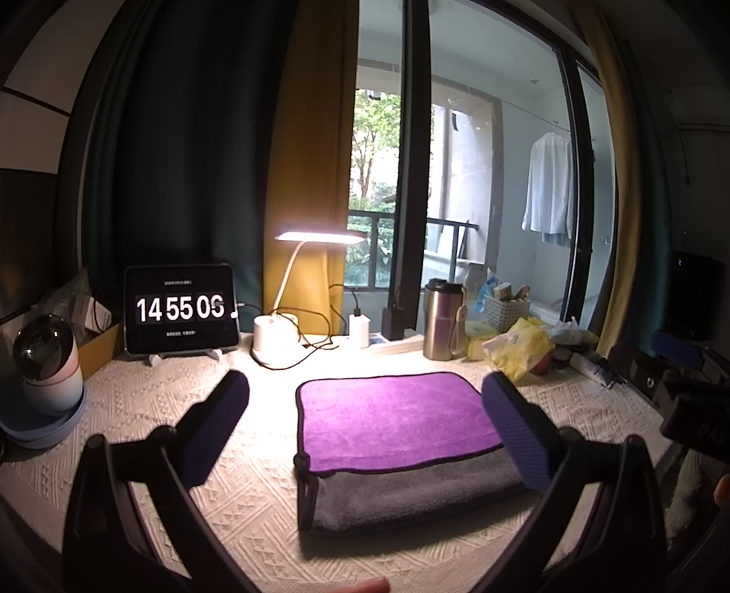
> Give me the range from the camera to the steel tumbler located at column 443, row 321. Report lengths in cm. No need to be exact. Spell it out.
fifty-four centimetres
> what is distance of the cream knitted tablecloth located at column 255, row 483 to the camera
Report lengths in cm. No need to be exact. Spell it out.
twenty-three centimetres
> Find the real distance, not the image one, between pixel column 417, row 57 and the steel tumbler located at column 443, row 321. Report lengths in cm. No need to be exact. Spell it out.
seventy-six centimetres
